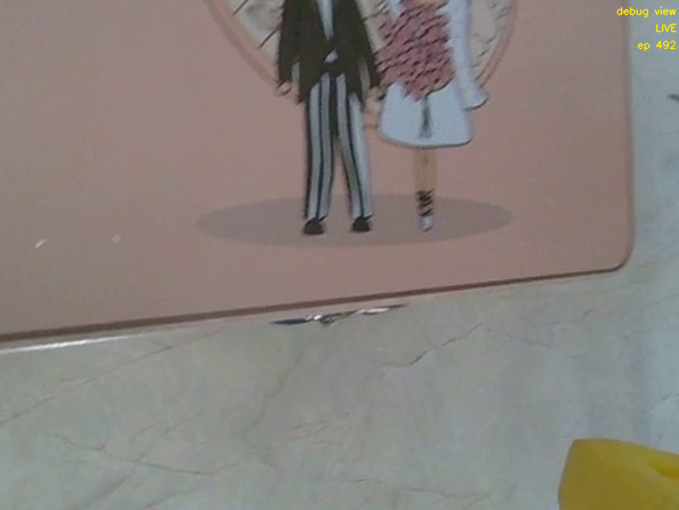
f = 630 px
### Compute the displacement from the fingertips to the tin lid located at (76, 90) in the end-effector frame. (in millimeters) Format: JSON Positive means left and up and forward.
{"left_mm": 35, "up_mm": 45, "forward_mm": 51}

